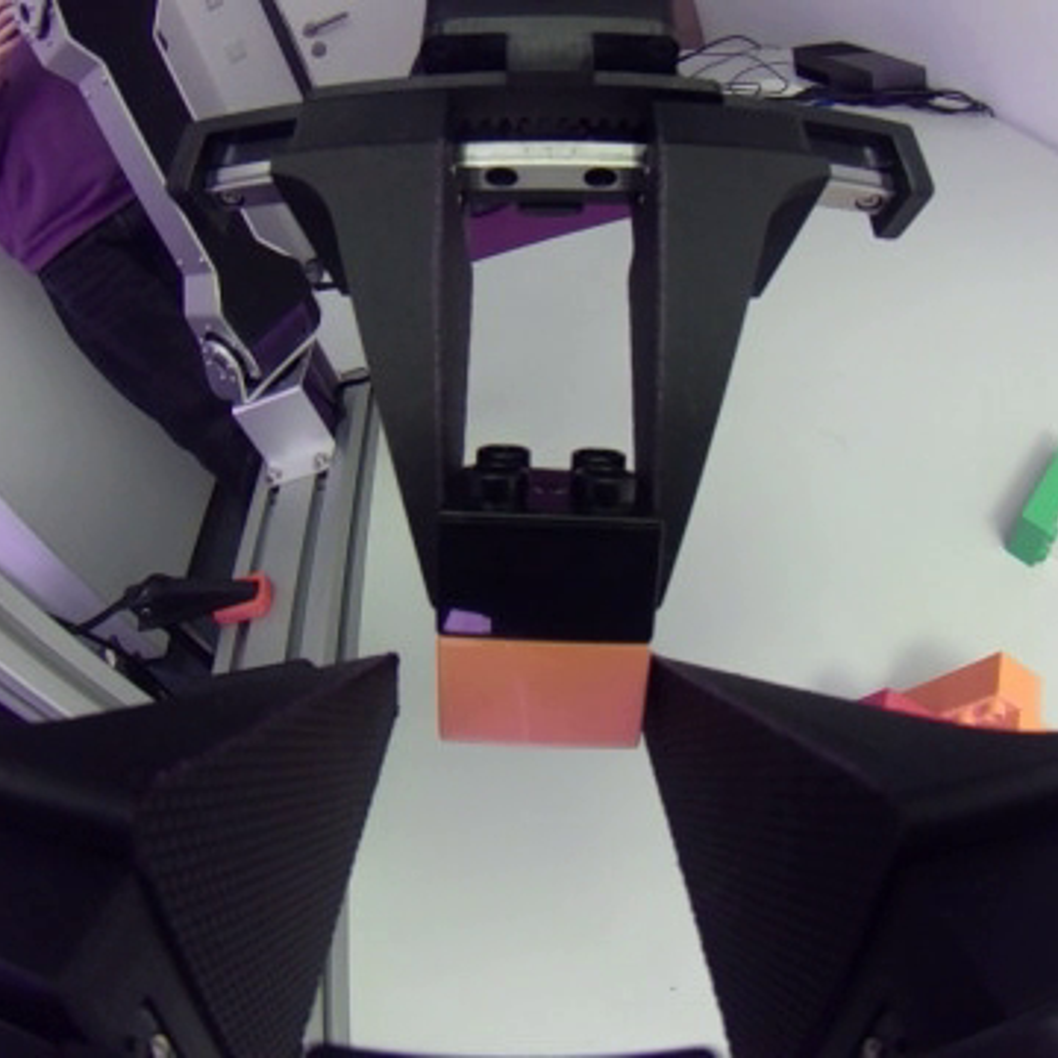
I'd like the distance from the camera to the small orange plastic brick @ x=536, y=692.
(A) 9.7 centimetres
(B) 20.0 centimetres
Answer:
(A) 9.7 centimetres
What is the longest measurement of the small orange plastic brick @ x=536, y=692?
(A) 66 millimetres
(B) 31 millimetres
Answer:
(B) 31 millimetres
